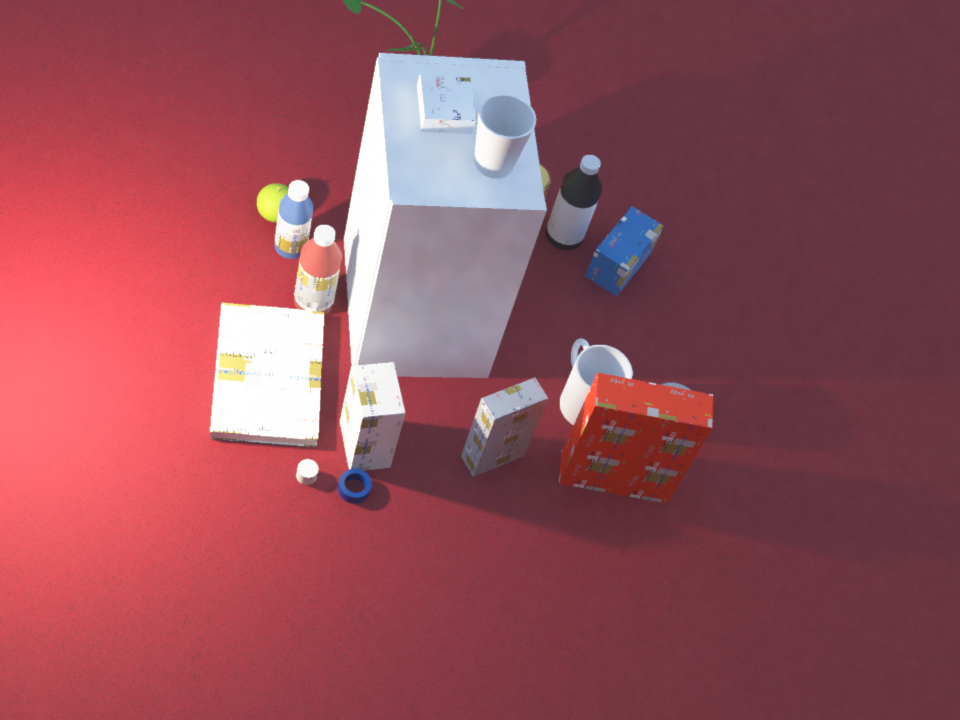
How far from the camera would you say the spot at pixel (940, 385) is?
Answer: 8.5 ft
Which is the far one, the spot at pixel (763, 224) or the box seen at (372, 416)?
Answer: the spot at pixel (763, 224)
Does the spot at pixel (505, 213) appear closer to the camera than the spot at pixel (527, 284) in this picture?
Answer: yes
